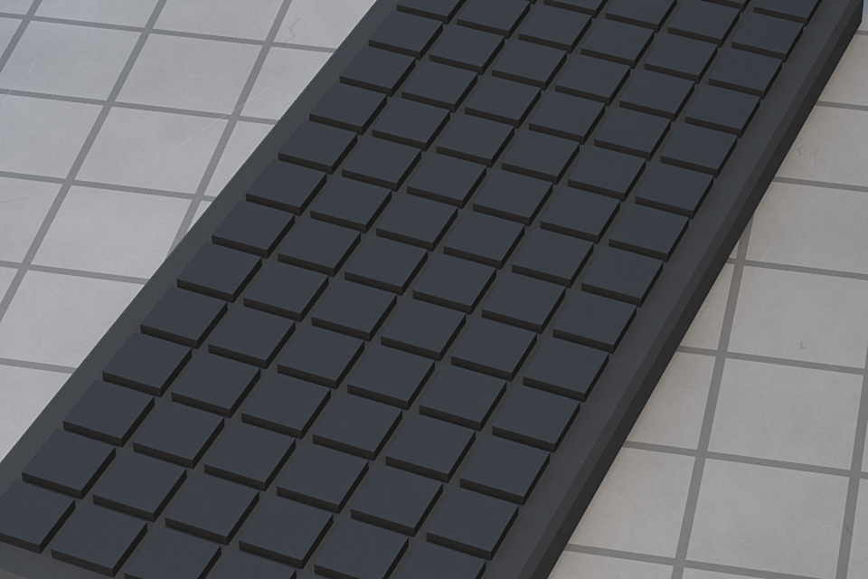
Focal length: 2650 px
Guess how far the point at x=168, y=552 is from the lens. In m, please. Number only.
0.597
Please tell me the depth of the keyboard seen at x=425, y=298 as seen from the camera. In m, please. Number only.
0.665
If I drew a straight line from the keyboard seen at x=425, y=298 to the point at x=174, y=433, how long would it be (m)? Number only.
0.077
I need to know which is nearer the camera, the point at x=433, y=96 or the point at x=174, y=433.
point at x=174, y=433
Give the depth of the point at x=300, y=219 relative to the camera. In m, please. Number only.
0.693
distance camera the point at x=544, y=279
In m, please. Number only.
0.671
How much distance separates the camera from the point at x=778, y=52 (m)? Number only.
0.741
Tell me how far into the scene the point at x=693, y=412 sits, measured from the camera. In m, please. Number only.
0.654
